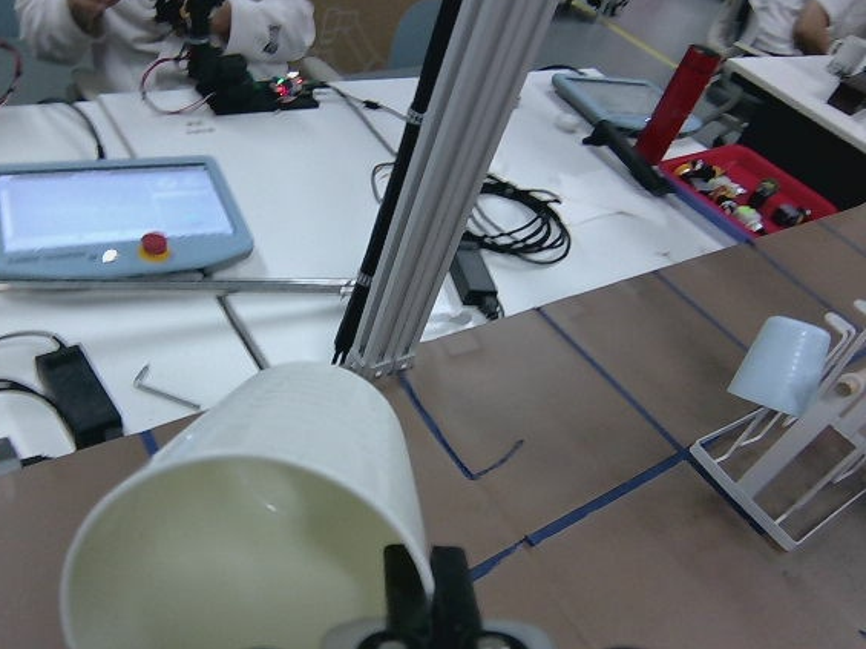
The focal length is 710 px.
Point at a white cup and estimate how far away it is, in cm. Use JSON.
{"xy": [779, 373], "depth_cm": 66.6}
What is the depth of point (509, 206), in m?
1.168
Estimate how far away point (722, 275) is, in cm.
103.5
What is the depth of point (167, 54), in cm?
120.0
